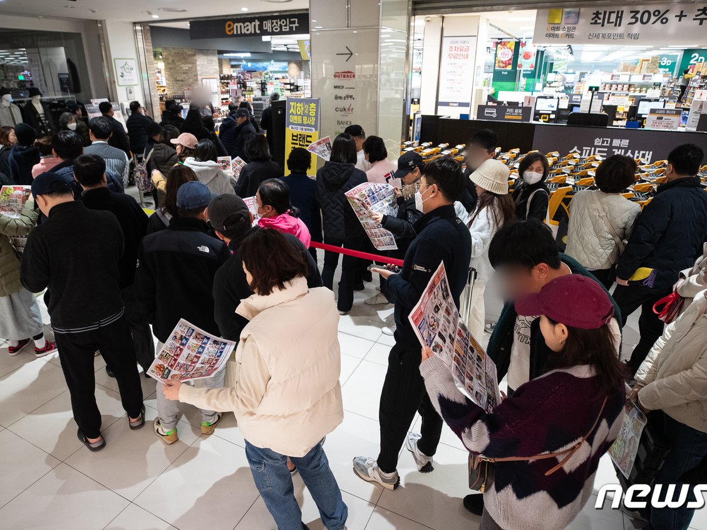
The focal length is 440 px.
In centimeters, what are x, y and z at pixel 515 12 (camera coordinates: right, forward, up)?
(318, 883, 498)

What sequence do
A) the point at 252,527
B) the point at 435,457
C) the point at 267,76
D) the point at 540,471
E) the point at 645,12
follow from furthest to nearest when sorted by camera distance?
the point at 267,76 → the point at 645,12 → the point at 435,457 → the point at 252,527 → the point at 540,471

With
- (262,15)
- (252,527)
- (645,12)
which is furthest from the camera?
(262,15)

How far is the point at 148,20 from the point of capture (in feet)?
36.7

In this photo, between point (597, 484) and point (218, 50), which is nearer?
point (597, 484)

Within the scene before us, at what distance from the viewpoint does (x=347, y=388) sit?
3196mm

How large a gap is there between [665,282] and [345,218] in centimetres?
240

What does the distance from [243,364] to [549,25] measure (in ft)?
21.7

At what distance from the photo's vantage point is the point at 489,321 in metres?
4.10

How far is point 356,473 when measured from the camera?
2.49 metres

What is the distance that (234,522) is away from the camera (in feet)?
7.30

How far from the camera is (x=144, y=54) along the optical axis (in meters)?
12.0

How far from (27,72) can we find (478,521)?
1404cm

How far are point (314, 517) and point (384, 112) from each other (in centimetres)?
558

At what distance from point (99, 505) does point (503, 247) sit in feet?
7.93

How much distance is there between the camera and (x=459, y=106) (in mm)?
10682

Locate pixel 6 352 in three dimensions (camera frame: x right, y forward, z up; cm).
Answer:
(-285, 354, -72)

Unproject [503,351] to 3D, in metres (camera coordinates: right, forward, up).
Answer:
(0.63, 1.89, -0.37)

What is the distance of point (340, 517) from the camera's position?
2052mm

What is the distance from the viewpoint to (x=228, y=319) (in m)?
2.15

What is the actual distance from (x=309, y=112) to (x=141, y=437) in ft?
14.0

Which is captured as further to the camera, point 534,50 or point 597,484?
point 534,50

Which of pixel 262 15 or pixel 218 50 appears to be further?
pixel 218 50
